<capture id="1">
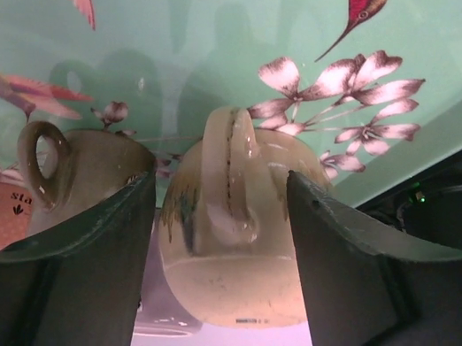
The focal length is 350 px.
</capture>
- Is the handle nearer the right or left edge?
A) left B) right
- A
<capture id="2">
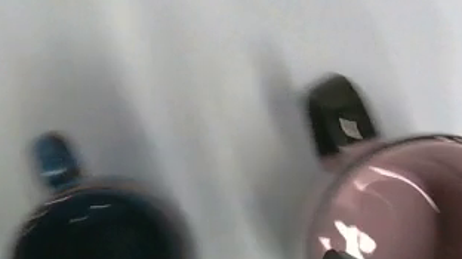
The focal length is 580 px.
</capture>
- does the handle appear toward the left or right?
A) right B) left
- B
